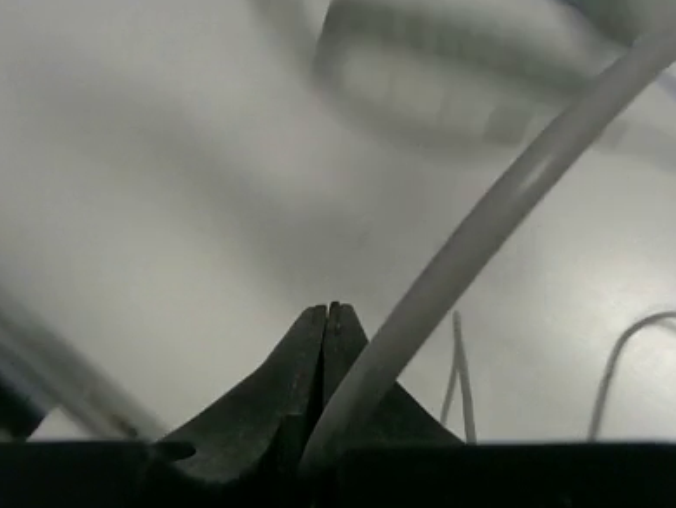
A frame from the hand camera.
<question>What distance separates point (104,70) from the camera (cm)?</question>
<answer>56.6</answer>
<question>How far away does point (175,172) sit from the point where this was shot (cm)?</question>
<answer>52.8</answer>
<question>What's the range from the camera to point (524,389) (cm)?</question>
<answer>44.0</answer>
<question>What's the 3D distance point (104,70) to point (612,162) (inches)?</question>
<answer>16.0</answer>
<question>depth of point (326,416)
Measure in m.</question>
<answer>0.087</answer>
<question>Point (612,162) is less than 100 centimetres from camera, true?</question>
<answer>Yes</answer>
